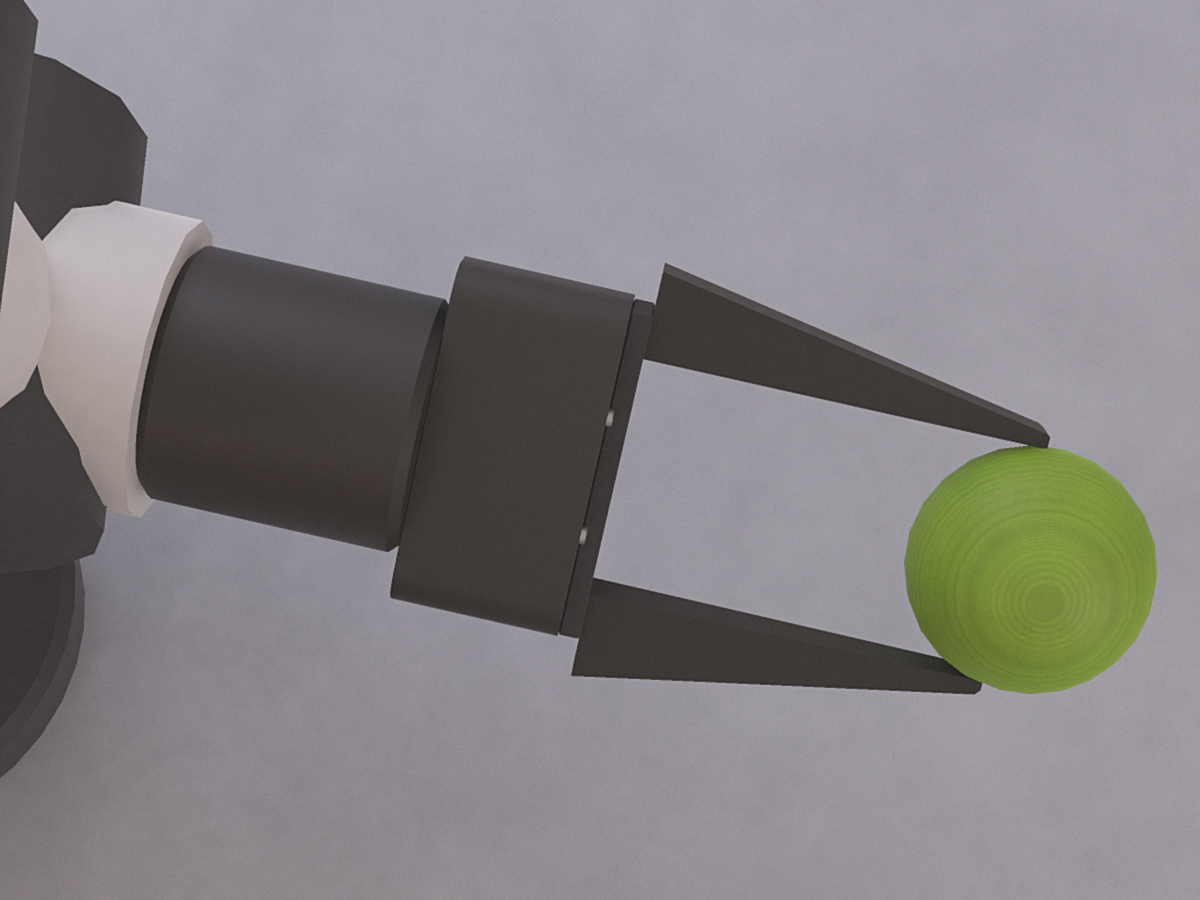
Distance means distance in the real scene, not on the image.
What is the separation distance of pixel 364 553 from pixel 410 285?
0.099 metres

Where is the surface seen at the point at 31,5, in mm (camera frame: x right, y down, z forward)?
(-205, -160, 805)

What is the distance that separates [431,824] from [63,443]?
20.6 centimetres

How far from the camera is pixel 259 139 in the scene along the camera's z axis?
0.797 m

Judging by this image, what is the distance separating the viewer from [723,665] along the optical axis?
625mm

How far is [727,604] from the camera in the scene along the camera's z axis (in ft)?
2.493

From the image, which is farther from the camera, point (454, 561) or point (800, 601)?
point (800, 601)

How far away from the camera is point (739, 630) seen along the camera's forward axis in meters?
0.622

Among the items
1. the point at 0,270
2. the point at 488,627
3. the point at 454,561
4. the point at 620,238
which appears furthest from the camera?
the point at 620,238

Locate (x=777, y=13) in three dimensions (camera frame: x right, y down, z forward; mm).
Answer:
(66, -163, 836)

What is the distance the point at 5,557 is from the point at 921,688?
0.858ft

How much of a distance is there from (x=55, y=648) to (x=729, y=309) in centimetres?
24.7

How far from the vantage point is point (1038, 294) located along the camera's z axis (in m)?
0.810

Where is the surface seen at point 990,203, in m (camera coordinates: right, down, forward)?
(0.143, -0.090, 0.820)

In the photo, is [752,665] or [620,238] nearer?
[752,665]

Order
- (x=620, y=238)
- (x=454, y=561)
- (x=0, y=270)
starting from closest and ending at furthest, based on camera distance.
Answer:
(x=0, y=270)
(x=454, y=561)
(x=620, y=238)

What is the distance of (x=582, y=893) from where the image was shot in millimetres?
723

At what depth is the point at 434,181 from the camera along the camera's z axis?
2.622 ft

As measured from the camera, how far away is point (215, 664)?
2.410 ft

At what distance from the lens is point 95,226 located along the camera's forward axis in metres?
0.597

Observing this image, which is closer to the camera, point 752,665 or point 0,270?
point 0,270

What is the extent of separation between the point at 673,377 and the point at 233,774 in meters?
0.204

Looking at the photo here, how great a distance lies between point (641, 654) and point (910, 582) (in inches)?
3.05
